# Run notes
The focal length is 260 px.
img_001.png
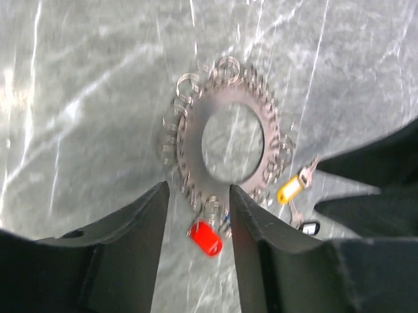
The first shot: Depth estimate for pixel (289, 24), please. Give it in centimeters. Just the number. 30.0
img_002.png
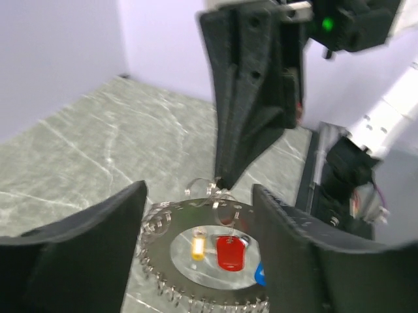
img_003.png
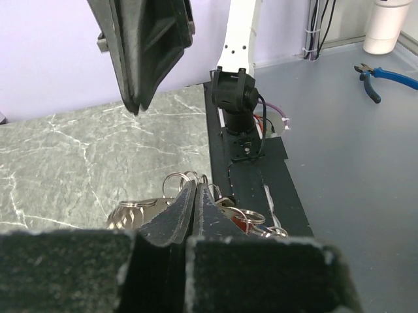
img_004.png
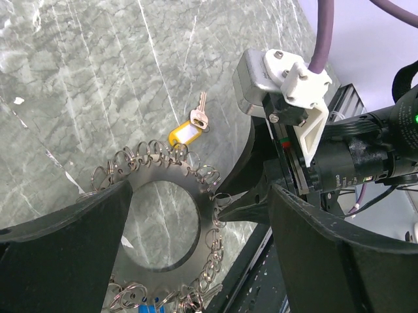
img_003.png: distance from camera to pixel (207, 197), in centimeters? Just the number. 11.8
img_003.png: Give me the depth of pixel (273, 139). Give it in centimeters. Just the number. 55.4
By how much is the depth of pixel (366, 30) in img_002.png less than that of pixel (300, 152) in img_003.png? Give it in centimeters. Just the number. 28.0
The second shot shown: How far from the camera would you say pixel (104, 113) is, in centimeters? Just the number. 75.4
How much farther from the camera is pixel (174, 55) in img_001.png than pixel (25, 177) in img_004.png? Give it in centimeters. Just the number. 3.8
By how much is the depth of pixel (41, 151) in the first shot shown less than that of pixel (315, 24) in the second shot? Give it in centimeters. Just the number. 5.7
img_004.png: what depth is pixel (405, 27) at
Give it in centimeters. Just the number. 53.2
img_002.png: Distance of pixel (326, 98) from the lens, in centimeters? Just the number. 73.7
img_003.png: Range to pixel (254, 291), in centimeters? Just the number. 3.0
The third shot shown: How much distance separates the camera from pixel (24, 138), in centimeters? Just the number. 74.6
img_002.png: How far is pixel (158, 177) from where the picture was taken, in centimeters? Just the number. 58.2
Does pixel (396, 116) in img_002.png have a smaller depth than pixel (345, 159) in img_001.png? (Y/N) N.
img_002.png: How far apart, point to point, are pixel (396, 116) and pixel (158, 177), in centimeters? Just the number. 46.8
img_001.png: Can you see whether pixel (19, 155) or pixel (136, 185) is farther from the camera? pixel (136, 185)
